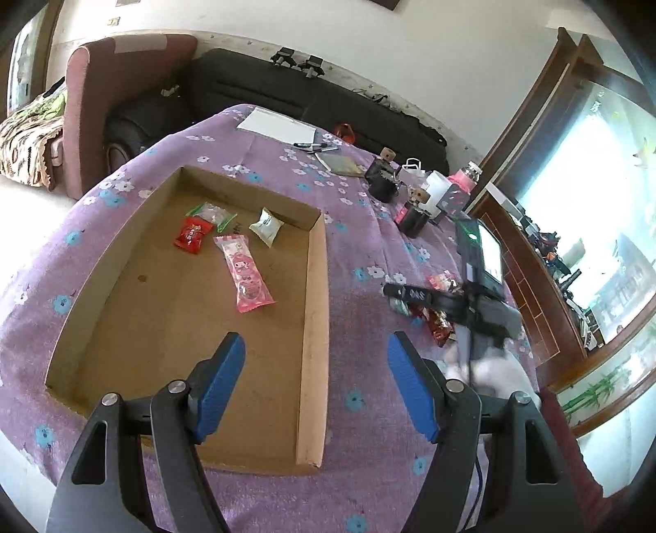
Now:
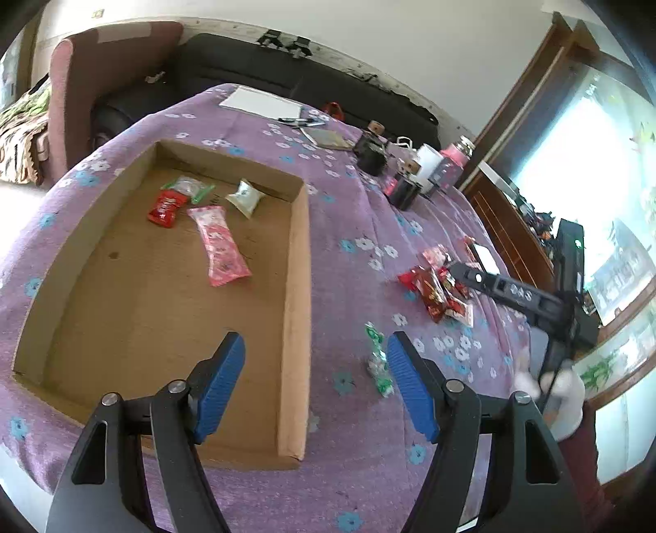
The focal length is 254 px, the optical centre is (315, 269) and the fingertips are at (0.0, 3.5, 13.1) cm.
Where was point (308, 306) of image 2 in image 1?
[326, 330]
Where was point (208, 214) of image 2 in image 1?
[233, 243]
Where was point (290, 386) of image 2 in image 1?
[308, 404]
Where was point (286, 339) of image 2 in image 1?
[305, 362]
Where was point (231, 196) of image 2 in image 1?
[254, 226]
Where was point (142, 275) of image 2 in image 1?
[172, 300]
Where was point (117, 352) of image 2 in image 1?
[148, 372]
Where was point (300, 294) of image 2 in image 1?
[318, 319]
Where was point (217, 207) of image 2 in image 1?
[241, 236]
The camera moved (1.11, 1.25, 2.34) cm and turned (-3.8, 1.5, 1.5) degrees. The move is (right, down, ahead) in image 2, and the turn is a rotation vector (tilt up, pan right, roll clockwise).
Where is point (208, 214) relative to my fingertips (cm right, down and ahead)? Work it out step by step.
Match in image 1: (233, 243)
Lens distortion: too large to triangulate
Depth: about 22.9 cm
Right of the camera: about -10.6 cm
Down from the camera: about -5.4 cm
Offset = (right, down, depth) - fingertips = (-10.6, -5.4, 22.9) - (0.0, 3.5, 13.1) = (-10.6, -8.9, 9.8) cm
Between the fingers? no
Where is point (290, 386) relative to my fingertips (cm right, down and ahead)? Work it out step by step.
Match in image 1: (308, 404)
Lens distortion: too large to triangulate
Depth: about 16.6 cm
Right of the camera: about -1.8 cm
Down from the camera: about 8.4 cm
Offset = (right, down, depth) - fingertips = (-1.8, 8.4, 16.6) - (0.0, 3.5, 13.1) = (-1.8, 4.9, 3.5) cm
Between the fingers? no
